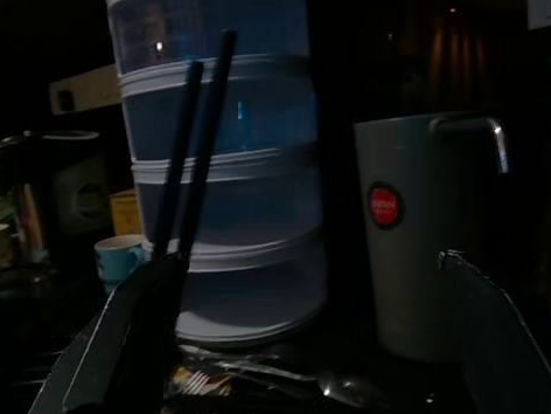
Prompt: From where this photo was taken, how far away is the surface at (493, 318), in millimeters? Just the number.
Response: 84

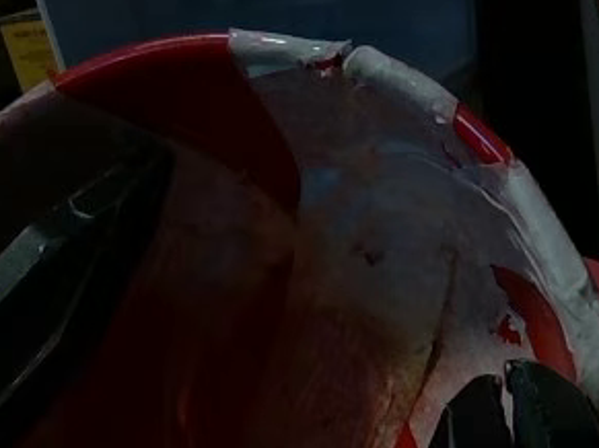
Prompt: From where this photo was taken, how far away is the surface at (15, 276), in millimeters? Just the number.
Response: 144

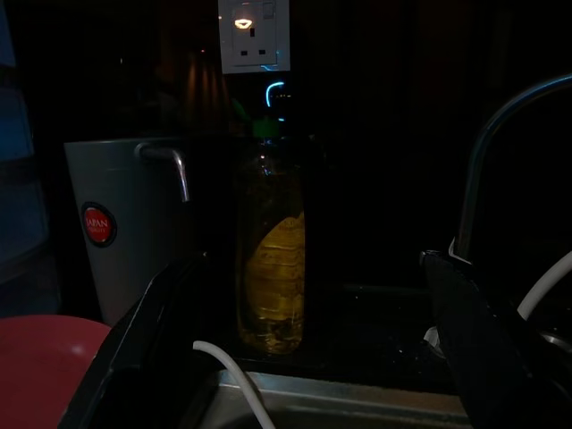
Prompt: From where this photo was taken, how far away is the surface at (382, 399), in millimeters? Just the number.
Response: 370

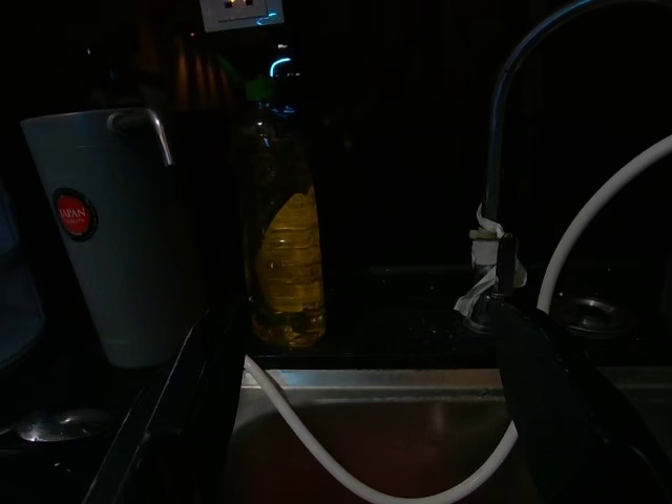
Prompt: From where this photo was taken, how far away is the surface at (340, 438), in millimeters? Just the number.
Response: 389

